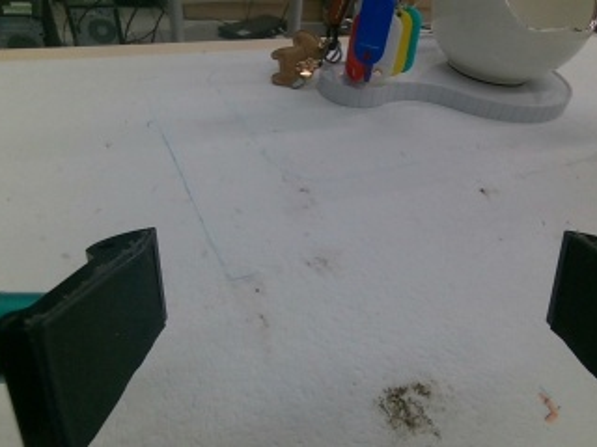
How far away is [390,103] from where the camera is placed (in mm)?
330

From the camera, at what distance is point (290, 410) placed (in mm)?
141

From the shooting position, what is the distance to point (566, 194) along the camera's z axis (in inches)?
10.19

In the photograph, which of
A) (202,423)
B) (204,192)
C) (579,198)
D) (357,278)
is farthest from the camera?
(579,198)

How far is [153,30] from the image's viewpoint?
6.444ft

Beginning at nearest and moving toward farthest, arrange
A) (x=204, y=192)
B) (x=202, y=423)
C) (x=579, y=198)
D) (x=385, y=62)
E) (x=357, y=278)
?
(x=202, y=423) → (x=357, y=278) → (x=204, y=192) → (x=579, y=198) → (x=385, y=62)

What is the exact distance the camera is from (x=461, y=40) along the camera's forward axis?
33.2 centimetres

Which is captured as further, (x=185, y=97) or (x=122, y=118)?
(x=185, y=97)

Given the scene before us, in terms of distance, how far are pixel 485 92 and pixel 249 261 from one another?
0.884 feet

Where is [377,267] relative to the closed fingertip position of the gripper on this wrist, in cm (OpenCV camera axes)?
(2.4, 1.4, 8.2)

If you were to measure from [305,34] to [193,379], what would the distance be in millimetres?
294

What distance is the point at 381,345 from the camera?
0.536 ft

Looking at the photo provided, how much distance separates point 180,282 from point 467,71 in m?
0.314

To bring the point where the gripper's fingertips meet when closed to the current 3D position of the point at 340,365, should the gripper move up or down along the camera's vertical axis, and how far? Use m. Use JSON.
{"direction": "down", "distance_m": 0.048}

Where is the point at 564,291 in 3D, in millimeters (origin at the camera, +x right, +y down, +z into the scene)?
(57, 15, 84)

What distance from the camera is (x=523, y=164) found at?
28.1cm

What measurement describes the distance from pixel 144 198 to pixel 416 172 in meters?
0.165

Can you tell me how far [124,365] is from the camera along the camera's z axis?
0.075 m

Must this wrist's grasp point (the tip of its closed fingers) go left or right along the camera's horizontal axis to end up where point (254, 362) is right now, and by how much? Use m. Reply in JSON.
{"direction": "left", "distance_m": 0.031}

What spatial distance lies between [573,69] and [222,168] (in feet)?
1.471

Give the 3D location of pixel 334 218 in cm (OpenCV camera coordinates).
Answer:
(2.0, -0.2, 21.8)

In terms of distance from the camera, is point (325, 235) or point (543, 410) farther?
point (325, 235)

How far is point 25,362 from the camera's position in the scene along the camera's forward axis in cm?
5.4

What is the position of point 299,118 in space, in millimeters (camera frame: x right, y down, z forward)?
(1, -77, 296)

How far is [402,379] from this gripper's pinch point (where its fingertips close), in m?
0.071

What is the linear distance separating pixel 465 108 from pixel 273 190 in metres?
0.201

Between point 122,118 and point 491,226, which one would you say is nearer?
point 491,226
